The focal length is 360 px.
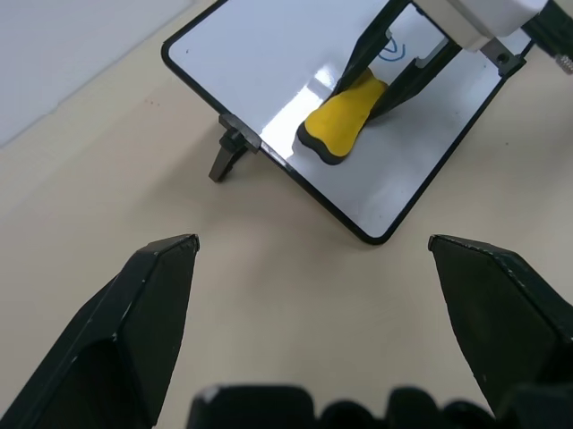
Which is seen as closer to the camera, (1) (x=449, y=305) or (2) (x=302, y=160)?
(1) (x=449, y=305)

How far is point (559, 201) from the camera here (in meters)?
0.22

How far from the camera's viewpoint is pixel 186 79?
20.9 centimetres

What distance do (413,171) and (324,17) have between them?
0.12 m

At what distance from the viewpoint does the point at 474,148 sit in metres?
0.25

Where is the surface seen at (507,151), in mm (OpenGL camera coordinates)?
(155, 45, -246)

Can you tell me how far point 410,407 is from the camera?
0.05 m

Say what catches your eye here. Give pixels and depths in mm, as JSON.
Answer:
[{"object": "yellow eraser", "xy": [345, 111], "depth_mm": 226}]

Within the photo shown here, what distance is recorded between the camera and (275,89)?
22.2 cm

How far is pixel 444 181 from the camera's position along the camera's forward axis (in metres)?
0.25

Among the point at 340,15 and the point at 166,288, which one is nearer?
the point at 166,288

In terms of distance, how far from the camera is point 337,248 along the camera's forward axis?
0.780ft

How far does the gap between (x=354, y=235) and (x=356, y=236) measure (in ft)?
0.07

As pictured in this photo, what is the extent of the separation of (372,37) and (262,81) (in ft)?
0.23

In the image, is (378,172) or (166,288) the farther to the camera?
(378,172)

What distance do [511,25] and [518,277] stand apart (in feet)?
0.37

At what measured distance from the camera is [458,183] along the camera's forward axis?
24.2 centimetres

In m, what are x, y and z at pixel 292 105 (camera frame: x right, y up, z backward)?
(0.003, 0.070, -0.223)
